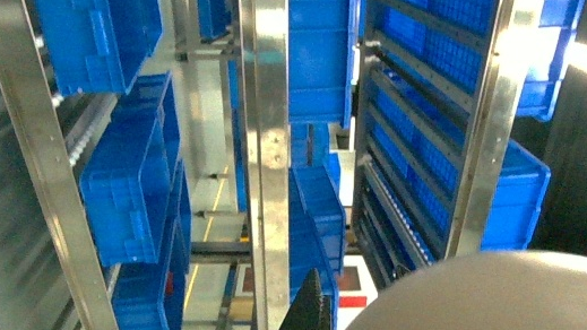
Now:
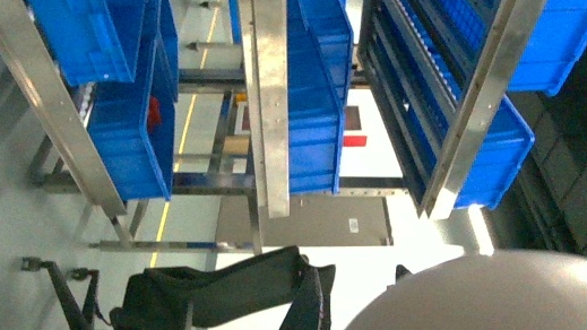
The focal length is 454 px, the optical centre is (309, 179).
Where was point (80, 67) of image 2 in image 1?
[115, 251]
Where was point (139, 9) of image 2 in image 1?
[165, 196]
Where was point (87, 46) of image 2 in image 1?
[123, 235]
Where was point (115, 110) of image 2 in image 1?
[137, 286]
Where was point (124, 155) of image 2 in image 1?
[139, 327]
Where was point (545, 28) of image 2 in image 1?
[497, 217]
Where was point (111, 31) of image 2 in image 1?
[145, 223]
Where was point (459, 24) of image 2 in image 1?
[431, 210]
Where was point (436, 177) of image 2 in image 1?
out of view
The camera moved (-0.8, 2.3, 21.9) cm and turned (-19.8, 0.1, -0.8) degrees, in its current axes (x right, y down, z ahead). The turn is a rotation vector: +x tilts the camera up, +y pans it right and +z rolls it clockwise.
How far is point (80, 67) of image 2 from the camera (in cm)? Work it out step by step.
Match in image 1: (115, 251)
Lens distortion: small
With the camera's turn undone = (115, 251) rotated by (19.8, -0.1, 0.8) degrees = (113, 90)
Disparity in x = 113 − 80 = 33 px
Pixels from centre = 113 − 309 = -196 px
Depth = (focal length × move right − pixels from centre × move ahead) / disparity = (454 × (-0.8) − (-196) × 21.9) / 33 = (-363.2 − (-4292.4)) / 33 = 3929.2 / 33 = 119.1 cm
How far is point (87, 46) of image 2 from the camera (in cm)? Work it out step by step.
Match in image 1: (123, 235)
Lens distortion: small
With the camera's turn undone = (123, 235) rotated by (19.8, -0.1, 0.8) degrees = (119, 73)
Disparity in x = 119 − 87 = 32 px
Pixels from centre = 119 − 309 = -190 px
Depth = (focal length × move right − pixels from centre × move ahead) / disparity = (454 × (-0.8) − (-190) × 21.9) / 32 = (-363.2 − (-4161)) / 32 = 3797.8 / 32 = 118.7 cm
